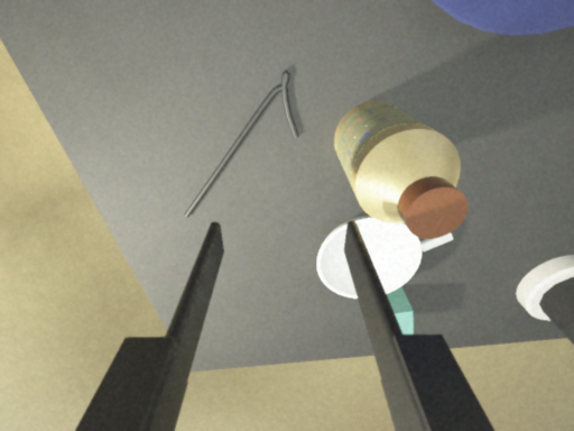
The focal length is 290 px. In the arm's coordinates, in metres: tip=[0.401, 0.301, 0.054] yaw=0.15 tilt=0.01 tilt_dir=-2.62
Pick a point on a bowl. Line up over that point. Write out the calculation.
Bowl: pixel (383, 248)
Going straight down, the gripper lands at: (285, 163)
Offset right in the image: about 0.109 m
Offset up in the image: about -0.096 m
Image right, in the arm's axes = (cos(yaw), sin(yaw)) = (cos(0.15), sin(0.15)) = (0.989, 0.149)
Image up, in the arm's axes = (-sin(yaw), cos(yaw)) = (-0.149, 0.989)
Move = offset right * image right + offset up * image up = 0.109 * (0.989, 0.149) + (-0.096) * (-0.149, 0.989) = (0.122, -0.079) m
Goal = tip + move = (0.401, 0.301) + (0.122, -0.079) = (0.523, 0.222) m
Distance to move = sqrt(0.122^2 + (-0.079)^2) = 0.145 m
Lined up already (within 0.02 m)? 0.145 >= 0.02, so no
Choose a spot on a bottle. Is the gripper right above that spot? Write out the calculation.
Bottle: pixel (401, 170)
Going straight down, the gripper lands at: (285, 163)
Offset right in the image: about 0.064 m
Offset up in the image: about 0.039 m (measured parallel to the ground, though from here the point appears below the landing spot)
Image right, in the arm's axes = (cos(yaw), sin(yaw)) = (cos(0.15), sin(0.15)) = (0.989, 0.149)
Image up, in the arm's axes = (-sin(yaw), cos(yaw)) = (-0.149, 0.989)
Move = offset right * image right + offset up * image up = 0.064 * (0.989, 0.149) + 0.039 * (-0.149, 0.989) = (0.057, 0.048) m
Goal = tip + move = (0.401, 0.301) + (0.057, 0.048) = (0.458, 0.349) m
Distance to move = sqrt(0.057^2 + 0.048^2) = 0.075 m
Lined up (within 0.02 m)? 0.075 >= 0.02, so no
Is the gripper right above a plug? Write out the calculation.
Plug: pixel (434, 242)
Going straight down, the gripper lands at: (285, 163)
Offset right in the image: about 0.161 m
Offset up in the image: about -0.086 m
Image right, in the arm's axes = (cos(yaw), sin(yaw)) = (cos(0.15), sin(0.15)) = (0.989, 0.149)
Image up, in the arm's axes = (-sin(yaw), cos(yaw)) = (-0.149, 0.989)
Move = offset right * image right + offset up * image up = 0.161 * (0.989, 0.149) + (-0.086) * (-0.149, 0.989) = (0.172, -0.061) m
Goal = tip + move = (0.401, 0.301) + (0.172, -0.061) = (0.573, 0.240) m
Distance to move = sqrt(0.172^2 + (-0.061)^2) = 0.182 m
Lined up (within 0.02 m)? 0.182 >= 0.02, so no
